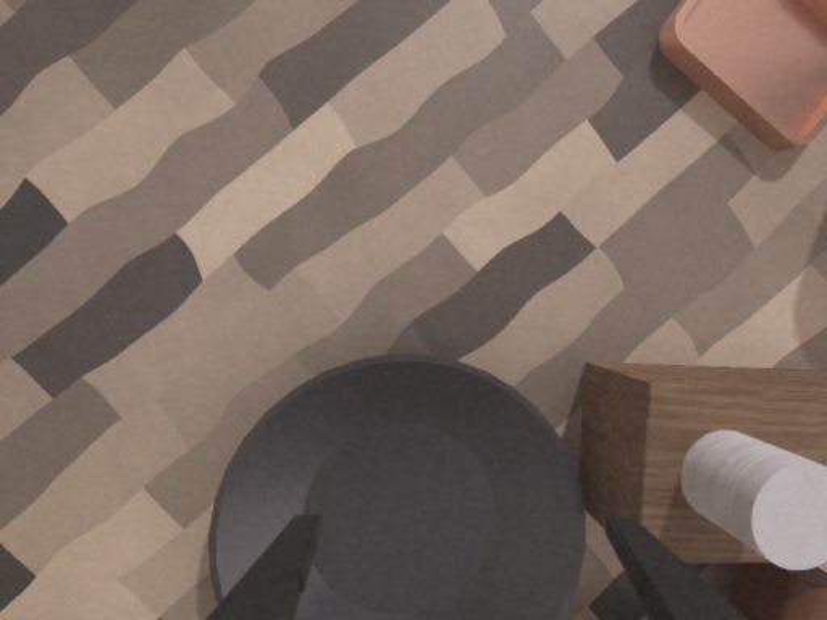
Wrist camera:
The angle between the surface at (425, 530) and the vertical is 90 deg.
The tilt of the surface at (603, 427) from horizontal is 90 deg.
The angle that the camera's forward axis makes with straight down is 6 deg.
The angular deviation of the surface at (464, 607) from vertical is 63 deg.
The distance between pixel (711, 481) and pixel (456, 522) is 10.8 cm.
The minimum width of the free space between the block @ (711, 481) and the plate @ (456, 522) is 0.7 cm.
